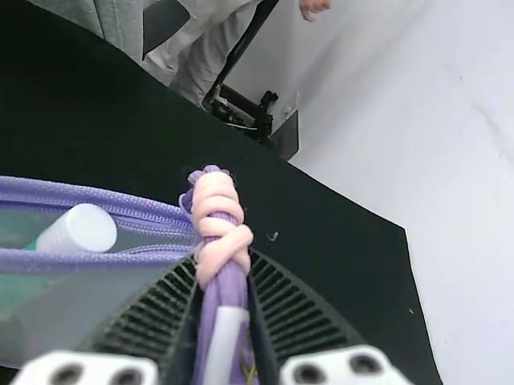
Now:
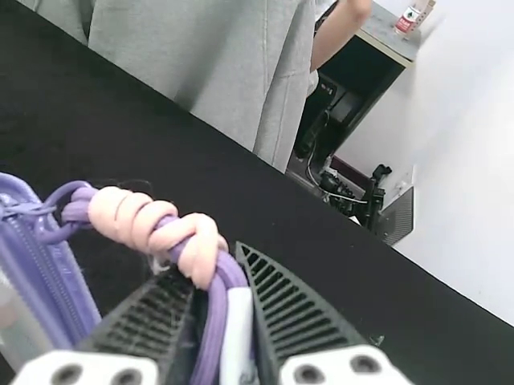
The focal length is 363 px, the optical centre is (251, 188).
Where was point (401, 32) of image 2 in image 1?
out of view
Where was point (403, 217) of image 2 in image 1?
[290, 139]
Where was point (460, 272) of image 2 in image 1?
[338, 181]
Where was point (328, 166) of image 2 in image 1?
[218, 95]
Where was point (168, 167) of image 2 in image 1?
[40, 83]
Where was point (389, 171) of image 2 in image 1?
[276, 97]
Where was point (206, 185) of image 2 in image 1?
[91, 103]
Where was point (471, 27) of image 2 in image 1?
out of view
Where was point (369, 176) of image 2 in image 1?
[258, 103]
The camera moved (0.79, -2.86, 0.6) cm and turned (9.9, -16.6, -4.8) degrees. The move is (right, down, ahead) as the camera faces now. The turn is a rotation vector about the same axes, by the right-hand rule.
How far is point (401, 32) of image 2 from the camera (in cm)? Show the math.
In image 1: out of view, so can't triangulate
Depth ≈ 159.6 cm
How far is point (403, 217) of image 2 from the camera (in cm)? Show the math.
In image 1: (290, 139)
Lens distortion: small
Corrected for the turn = (290, 139) rotated by (-9.9, 16.6, 4.8) degrees = (404, 209)
Parallax in y = 209 - 217 = -8 px, too small to triangulate
Depth ≈ 141.5 cm
